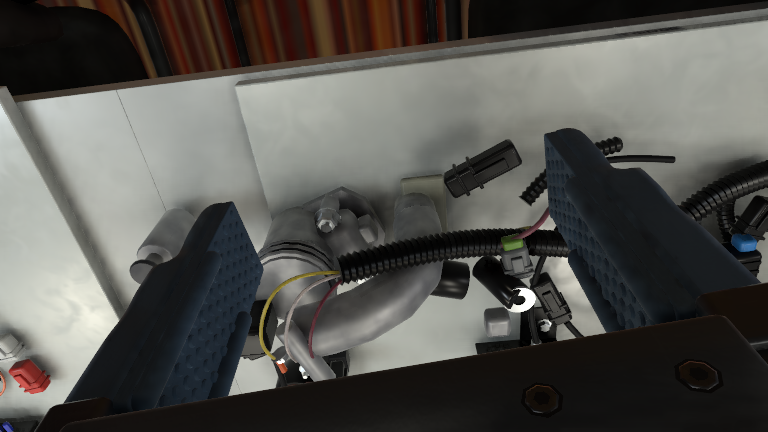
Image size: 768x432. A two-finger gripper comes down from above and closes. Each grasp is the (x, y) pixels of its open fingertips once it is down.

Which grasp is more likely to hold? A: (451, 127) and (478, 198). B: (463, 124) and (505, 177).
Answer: B

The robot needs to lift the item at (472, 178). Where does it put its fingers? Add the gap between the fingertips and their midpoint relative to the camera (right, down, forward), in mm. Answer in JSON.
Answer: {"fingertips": [[466, 125], [491, 187]], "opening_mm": 61, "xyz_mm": [78, -47, 399]}

